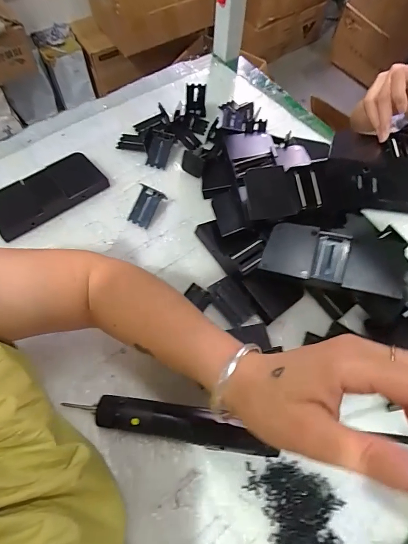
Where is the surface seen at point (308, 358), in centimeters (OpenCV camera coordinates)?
(5.9, 4.8, 19.4)

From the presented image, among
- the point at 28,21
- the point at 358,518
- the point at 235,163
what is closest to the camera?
the point at 358,518

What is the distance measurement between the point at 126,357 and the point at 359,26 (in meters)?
2.023

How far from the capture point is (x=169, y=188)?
526mm

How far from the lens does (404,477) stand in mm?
145

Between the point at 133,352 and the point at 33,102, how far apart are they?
1.467m

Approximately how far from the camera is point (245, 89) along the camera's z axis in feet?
2.089

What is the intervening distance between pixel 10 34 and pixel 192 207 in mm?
1156

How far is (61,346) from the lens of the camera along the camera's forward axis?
1.372ft

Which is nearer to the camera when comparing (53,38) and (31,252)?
(31,252)

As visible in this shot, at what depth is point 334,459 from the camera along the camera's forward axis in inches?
6.43

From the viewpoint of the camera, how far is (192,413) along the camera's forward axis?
14.27 inches

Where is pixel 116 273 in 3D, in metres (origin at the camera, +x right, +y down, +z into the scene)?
(-0.082, 0.001, 0.321)

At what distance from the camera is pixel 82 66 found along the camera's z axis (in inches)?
60.73

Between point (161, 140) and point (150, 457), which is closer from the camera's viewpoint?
point (150, 457)

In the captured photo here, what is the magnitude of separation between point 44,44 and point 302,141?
4.629ft

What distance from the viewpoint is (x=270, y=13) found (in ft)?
5.250

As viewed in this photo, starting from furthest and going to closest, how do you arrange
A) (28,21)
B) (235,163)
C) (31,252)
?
(28,21), (235,163), (31,252)

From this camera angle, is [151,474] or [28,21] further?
[28,21]

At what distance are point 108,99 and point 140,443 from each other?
0.549 meters

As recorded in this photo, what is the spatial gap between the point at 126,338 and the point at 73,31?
169.2 cm

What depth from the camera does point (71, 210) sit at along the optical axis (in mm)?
502

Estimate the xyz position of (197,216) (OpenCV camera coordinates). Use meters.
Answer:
(-0.010, -0.082, 0.506)
